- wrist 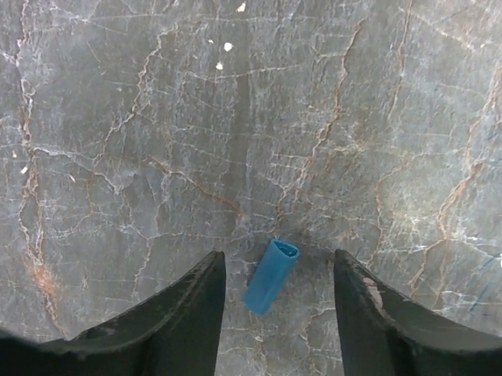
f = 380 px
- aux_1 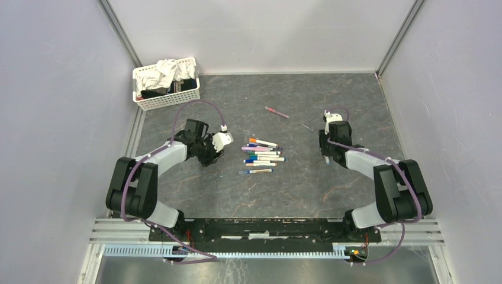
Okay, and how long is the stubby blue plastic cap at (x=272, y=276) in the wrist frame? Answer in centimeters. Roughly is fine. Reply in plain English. About 3cm.
